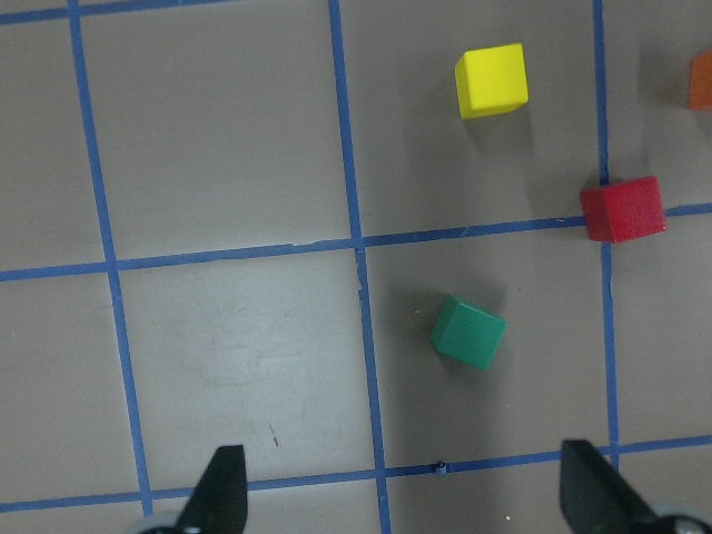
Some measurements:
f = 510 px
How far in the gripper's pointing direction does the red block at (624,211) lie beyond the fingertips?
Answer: 301 millimeters forward.
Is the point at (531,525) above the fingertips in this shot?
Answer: No.
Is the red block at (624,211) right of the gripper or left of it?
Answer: The red block at (624,211)? right.
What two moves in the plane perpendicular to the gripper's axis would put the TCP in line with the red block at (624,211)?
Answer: You'd move 221 millimeters right and 76 millimeters up.
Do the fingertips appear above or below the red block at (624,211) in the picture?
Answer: The fingertips appear below the red block at (624,211) in the picture.
